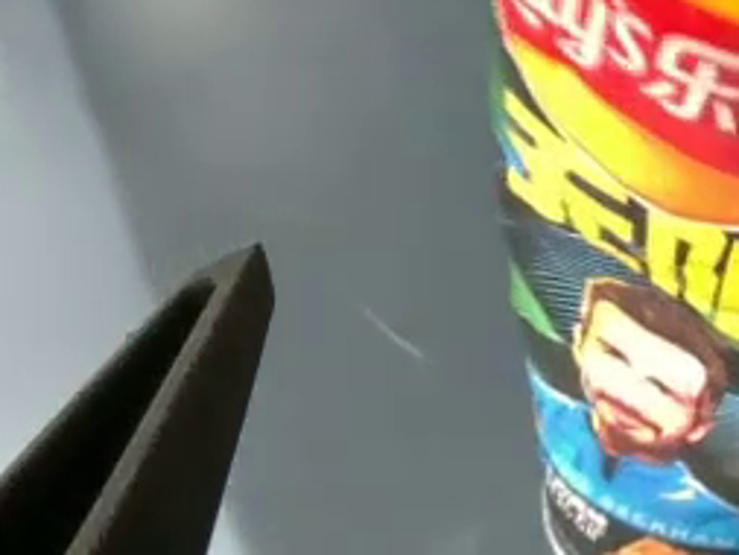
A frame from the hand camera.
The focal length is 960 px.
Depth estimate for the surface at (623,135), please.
The surface at (623,135) sits about 94 millimetres away.
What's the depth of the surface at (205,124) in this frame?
Approximately 342 millimetres.
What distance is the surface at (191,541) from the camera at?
I'd say 101 millimetres.
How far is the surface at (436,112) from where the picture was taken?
Roughly 328 millimetres.
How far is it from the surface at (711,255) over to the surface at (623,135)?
Around 18 millimetres, point to point.
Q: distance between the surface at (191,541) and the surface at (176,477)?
8 millimetres or so.
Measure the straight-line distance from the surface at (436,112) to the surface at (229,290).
About 226 millimetres.
